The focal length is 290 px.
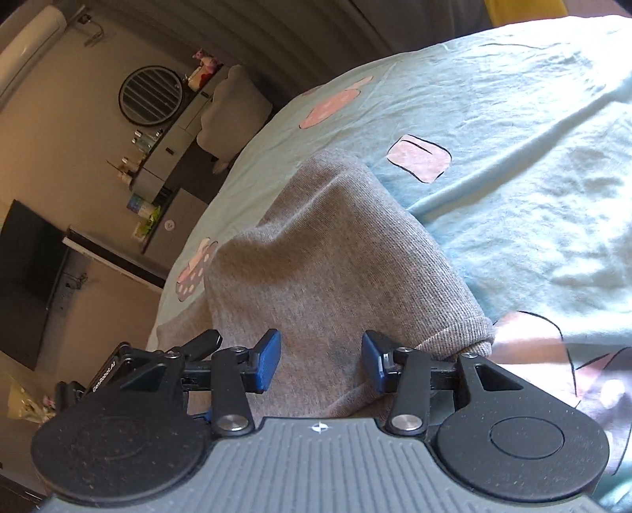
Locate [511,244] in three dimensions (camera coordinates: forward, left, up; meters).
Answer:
(0.144, -0.110, 0.017)

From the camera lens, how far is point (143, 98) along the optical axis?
1.414 m

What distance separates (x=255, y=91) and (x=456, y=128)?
4.795ft

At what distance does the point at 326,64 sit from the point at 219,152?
2.330 ft

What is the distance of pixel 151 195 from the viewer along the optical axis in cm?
141.7

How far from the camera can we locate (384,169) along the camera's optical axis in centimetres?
26.2

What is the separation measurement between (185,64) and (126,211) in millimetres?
1100

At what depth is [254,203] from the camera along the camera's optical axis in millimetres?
473

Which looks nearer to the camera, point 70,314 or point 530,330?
point 530,330

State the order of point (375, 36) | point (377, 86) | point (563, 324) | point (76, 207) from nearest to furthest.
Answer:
1. point (563, 324)
2. point (377, 86)
3. point (375, 36)
4. point (76, 207)

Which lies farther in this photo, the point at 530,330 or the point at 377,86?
the point at 377,86

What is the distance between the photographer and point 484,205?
6.58 inches

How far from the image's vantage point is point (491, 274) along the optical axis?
0.146 metres

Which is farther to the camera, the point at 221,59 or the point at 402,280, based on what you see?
the point at 221,59

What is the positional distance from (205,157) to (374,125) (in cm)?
149.6

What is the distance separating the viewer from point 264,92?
1492mm

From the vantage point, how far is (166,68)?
1448mm

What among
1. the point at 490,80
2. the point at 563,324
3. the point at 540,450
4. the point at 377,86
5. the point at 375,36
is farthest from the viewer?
the point at 375,36

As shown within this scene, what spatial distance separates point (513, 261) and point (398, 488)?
0.472 feet

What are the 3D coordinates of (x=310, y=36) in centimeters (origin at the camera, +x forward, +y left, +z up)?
(103.2, 5.1, 109.5)

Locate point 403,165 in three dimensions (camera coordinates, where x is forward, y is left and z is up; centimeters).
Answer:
(24.3, -7.4, 9.6)

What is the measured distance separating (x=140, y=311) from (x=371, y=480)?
2.087 meters

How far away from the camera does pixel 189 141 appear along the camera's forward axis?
1.377m
